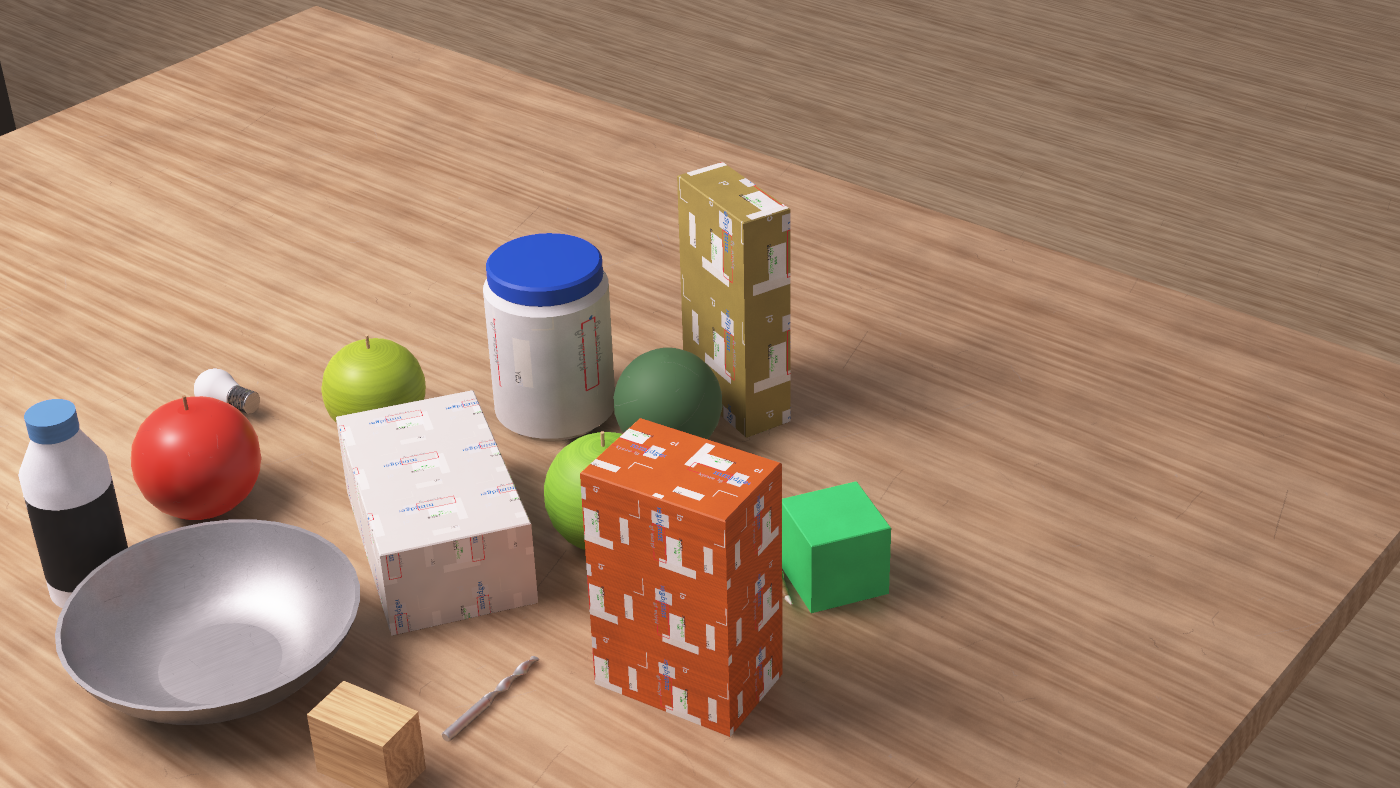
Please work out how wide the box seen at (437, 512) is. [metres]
Approximately 0.10 metres
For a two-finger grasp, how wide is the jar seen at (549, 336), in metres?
Approximately 0.08 metres
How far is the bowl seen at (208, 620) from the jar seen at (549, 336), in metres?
Approximately 0.29 metres
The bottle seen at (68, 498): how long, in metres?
Approximately 0.11 metres
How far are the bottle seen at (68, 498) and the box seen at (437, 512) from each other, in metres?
Approximately 0.22 metres
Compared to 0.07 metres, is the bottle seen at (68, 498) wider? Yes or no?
No
